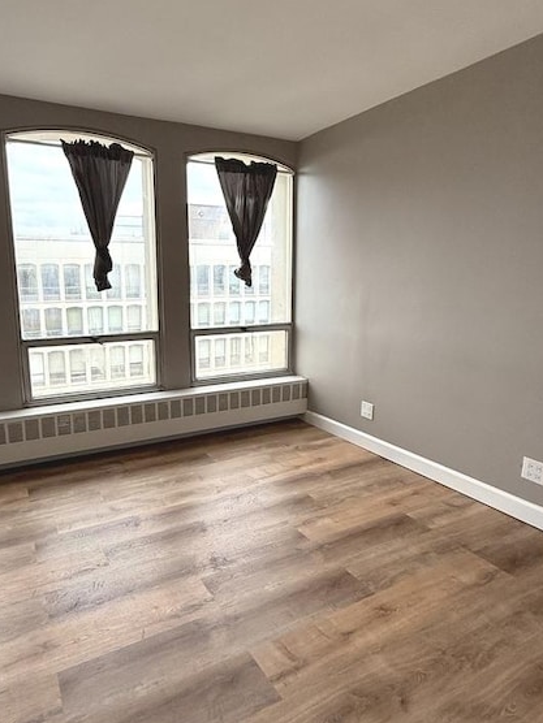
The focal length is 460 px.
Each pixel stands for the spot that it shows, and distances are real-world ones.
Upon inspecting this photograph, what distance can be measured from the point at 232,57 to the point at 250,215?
4.83 feet

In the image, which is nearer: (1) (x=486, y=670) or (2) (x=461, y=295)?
(1) (x=486, y=670)

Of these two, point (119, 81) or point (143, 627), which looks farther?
point (119, 81)

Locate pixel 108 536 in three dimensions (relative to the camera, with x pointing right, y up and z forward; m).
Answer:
(-0.87, -0.92, 2.40)

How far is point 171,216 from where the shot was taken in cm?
359

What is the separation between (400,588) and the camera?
82.7 inches

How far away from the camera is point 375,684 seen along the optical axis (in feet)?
5.28

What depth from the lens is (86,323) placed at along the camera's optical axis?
136 inches

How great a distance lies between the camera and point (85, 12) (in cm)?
199

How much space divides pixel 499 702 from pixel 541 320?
1747 millimetres

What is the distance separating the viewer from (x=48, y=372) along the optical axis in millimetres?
3373

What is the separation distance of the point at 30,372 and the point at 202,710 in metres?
2.60

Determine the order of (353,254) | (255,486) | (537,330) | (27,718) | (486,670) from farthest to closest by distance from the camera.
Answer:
(353,254), (255,486), (537,330), (486,670), (27,718)

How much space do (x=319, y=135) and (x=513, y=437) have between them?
2.71 meters

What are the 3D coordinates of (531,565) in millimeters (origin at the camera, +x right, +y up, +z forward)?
(1215, -958, 2315)

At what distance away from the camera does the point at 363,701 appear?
1543mm

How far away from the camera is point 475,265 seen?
9.12 feet

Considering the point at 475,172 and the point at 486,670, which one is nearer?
the point at 486,670

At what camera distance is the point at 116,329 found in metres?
3.59

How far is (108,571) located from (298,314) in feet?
9.17

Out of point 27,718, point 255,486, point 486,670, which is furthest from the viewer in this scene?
point 255,486

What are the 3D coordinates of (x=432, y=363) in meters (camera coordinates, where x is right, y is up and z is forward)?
(1.03, -0.01, 3.11)

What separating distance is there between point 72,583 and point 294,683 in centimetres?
107
